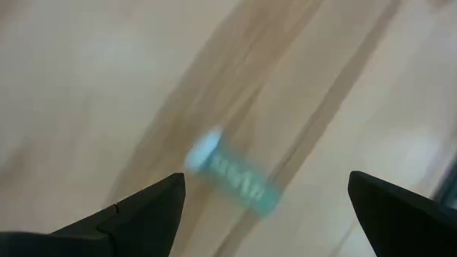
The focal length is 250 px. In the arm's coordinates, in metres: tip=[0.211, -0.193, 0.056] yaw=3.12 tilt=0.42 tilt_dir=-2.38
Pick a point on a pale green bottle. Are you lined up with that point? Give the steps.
Pale green bottle: at (232, 172)
Going straight down, the gripper lands at: (231, 163)
Error right in the image ≈ 0.001 m
Error up in the image ≈ -0.006 m
Image right, in the arm's axes = (cos(yaw), sin(yaw)) = (cos(3.12), sin(3.12)) = (-1.000, 0.022)
Image up, in the arm's axes = (-sin(yaw), cos(yaw)) = (-0.022, -1.000)
Move = error right × image right + error up × image up = 0.001 × (-1.000, 0.022) + (-0.006) × (-0.022, -1.000) = (-0.001, 0.006) m
Goal = tip + move = (0.211, -0.193) + (-0.001, 0.006) = (0.210, -0.187) m
Length of the move = √((-0.001)² + 0.006²) = 0.006 m
Lined up (within 0.02 m)? 0.006 < 0.02, so yes
